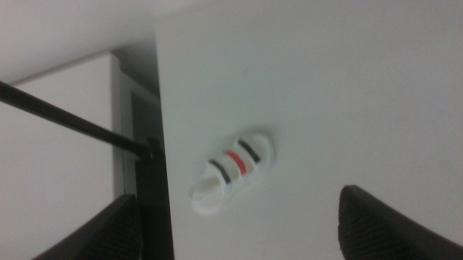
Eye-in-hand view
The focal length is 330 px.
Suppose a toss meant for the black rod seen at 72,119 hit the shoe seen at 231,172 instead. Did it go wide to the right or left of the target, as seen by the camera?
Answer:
right
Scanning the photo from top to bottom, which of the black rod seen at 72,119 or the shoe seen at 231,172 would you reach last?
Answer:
the shoe
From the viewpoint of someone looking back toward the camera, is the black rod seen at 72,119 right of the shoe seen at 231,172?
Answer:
yes
